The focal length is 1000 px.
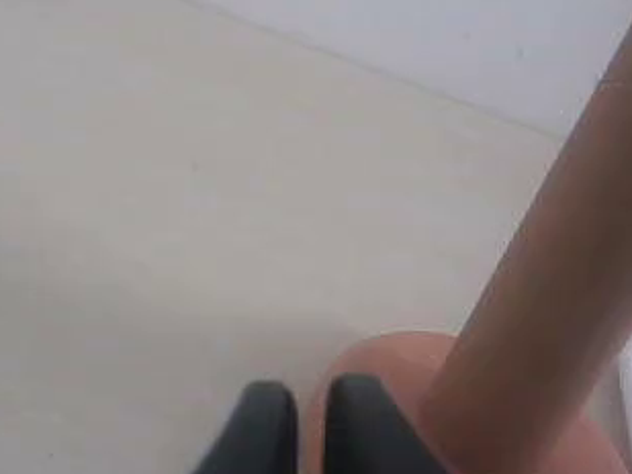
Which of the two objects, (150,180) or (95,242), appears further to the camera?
(150,180)

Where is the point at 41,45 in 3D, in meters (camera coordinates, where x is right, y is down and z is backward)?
(-0.156, -0.109, -0.573)

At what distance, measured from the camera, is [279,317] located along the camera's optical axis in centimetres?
44.1

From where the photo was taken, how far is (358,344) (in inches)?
16.54

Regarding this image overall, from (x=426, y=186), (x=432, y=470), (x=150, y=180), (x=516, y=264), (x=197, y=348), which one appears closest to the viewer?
(x=432, y=470)

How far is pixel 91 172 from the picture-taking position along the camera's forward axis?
486 millimetres

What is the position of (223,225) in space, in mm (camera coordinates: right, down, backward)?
(-44, -5, -485)

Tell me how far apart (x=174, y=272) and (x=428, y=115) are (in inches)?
10.88

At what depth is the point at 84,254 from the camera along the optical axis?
43.3 cm

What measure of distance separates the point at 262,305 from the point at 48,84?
19.0cm

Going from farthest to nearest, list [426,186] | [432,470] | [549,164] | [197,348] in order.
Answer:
[549,164], [426,186], [197,348], [432,470]

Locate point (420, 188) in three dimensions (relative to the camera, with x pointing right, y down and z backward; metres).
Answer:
(0.060, -0.028, -0.579)

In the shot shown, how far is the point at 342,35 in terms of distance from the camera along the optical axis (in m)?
0.681

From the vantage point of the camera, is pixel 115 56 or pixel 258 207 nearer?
pixel 258 207

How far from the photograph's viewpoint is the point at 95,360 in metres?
0.385

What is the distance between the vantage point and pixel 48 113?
51.7 centimetres

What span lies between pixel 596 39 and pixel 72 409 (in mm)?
442

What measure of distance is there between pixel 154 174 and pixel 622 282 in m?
0.260

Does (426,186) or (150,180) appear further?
(426,186)

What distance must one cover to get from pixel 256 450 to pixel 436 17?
59.8 cm

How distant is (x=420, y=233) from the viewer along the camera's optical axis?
537mm

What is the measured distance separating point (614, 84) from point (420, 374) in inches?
6.08

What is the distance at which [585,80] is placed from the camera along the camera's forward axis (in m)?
0.673
